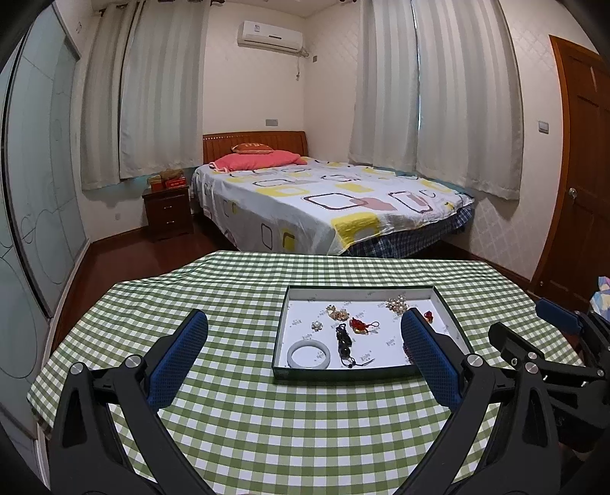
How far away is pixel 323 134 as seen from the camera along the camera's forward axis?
2712mm

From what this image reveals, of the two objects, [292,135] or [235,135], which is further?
[292,135]

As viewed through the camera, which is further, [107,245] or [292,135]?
[292,135]

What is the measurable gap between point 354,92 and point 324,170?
108.4 centimetres

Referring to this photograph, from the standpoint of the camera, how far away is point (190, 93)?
183.0cm

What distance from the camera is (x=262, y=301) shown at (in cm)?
49.5

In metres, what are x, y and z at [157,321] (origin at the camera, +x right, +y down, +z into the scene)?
(-0.314, 0.160, 0.407)

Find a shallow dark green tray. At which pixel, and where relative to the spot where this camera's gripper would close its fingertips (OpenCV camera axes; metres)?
(336, 372), offset (0.044, 0.146, 0.169)

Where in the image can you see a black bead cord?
(345, 343)

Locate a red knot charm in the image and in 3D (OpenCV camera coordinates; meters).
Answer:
(358, 326), at (0.098, 0.148, 0.410)

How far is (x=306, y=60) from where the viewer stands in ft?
8.22

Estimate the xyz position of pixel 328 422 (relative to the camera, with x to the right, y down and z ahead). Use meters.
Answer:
(0.031, 0.237, 0.250)

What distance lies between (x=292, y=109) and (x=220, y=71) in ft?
3.67

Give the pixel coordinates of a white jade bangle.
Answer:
(308, 354)

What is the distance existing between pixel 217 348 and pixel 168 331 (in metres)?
0.12

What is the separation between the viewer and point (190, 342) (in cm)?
9.2

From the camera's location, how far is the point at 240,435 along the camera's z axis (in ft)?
0.73

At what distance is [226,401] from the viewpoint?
272 mm

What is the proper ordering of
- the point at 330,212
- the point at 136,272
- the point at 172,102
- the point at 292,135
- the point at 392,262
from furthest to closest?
the point at 292,135, the point at 172,102, the point at 136,272, the point at 330,212, the point at 392,262

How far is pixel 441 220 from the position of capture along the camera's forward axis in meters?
1.20

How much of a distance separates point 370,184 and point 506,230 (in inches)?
46.06
